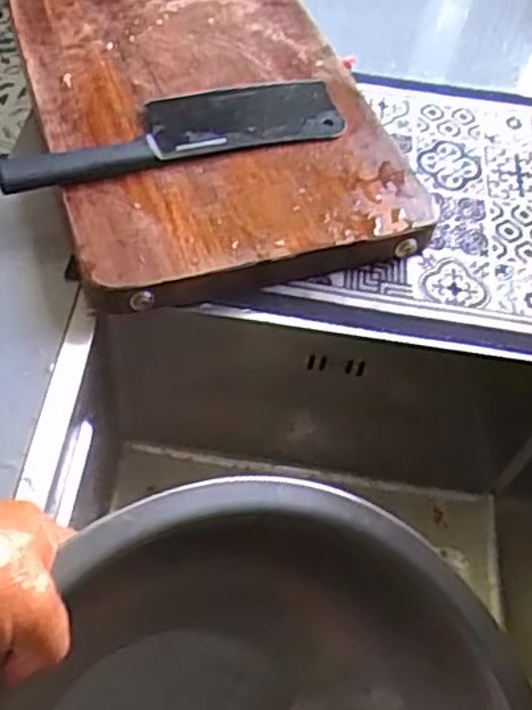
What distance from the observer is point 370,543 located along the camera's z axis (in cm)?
43.7

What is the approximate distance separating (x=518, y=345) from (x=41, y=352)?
13.45 inches

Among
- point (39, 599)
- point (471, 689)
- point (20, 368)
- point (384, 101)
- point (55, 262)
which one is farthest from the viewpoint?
point (384, 101)

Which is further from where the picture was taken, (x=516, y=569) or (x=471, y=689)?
(x=516, y=569)

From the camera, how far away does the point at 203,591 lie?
0.447m

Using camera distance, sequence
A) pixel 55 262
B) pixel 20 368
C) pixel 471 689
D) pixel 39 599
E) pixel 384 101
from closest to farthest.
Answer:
pixel 39 599, pixel 471 689, pixel 20 368, pixel 55 262, pixel 384 101

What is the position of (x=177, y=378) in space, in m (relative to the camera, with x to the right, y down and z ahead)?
(-0.084, 0.022, 0.755)

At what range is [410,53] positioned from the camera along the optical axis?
3.844ft

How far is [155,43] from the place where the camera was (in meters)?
0.707

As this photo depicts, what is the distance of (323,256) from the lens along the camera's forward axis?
23.36 inches

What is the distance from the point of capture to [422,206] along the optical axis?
24.64 inches

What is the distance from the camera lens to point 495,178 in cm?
69.3

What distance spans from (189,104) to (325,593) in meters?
0.406

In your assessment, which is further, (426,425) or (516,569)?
(426,425)

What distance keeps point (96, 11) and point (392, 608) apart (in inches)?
22.75

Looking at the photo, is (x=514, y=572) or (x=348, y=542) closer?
(x=348, y=542)

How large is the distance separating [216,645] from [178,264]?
248 mm

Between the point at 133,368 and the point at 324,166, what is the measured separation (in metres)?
0.261

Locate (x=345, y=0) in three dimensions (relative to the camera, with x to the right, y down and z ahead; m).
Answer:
(0.115, -0.509, 1.123)

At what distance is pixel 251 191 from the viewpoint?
60.8 centimetres

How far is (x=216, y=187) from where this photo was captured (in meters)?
0.605

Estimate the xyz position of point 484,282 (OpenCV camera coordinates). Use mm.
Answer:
(168, -57, 625)

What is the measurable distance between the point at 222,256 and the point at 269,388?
0.730 ft
